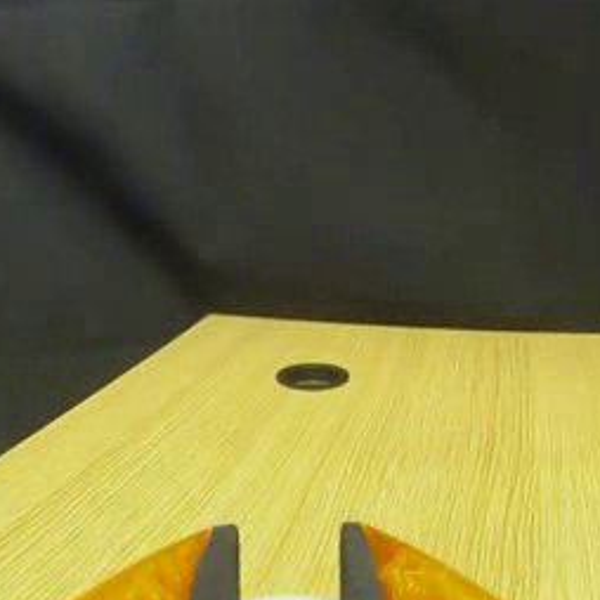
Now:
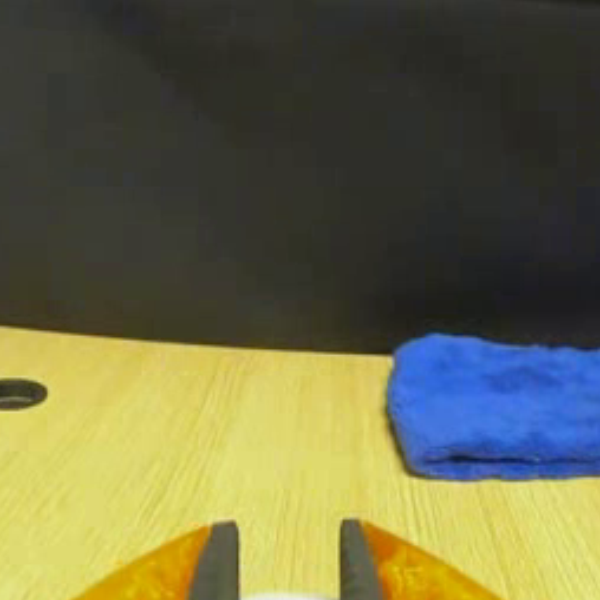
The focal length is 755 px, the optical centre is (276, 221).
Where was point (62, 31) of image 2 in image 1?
[347, 33]
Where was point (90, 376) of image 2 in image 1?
[382, 358]
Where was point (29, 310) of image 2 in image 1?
[312, 300]
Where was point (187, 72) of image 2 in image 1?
[472, 69]
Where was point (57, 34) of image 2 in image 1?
[343, 35]
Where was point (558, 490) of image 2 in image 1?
out of view
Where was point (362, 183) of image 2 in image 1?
out of view
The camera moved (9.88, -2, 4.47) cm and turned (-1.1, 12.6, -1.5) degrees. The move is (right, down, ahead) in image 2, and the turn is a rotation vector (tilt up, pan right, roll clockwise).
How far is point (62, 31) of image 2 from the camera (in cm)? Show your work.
Same point in image 1: (347, 33)
Lens distortion: too large to triangulate
Estimated depth ≈ 56.5 cm
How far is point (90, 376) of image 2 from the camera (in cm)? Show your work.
Same point in image 1: (382, 358)
Lens distortion: too large to triangulate
Estimated depth ≈ 57.0 cm
